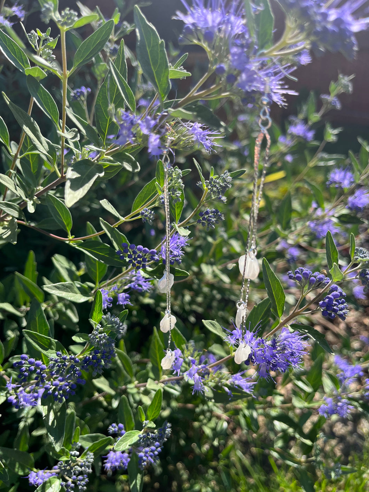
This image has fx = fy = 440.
1. Am I right that the white shell charm located at (249, 265) is wider than 2 centimetres?
no
2. longest dimension the purple flower located at (202, 135)
Give it in centimeters. Round it.
2 centimetres
3. how far away is the white shell charm located at (249, 265) from the camera in this shot
Give it in centimeters. Round it.
21 centimetres
4. Tell me which is bigger: the thin green stem located at (64, 95) or the purple flower cluster located at (271, 350).
the thin green stem
5. Regardless of distance from the camera, is the green leaf located at (152, 54) or the white shell charm located at (249, 265) bigger?
the green leaf
6. Work out how far the purple flower located at (202, 135) is from the camera's viewpoint. Give it in centimeters. Round it.
19 centimetres
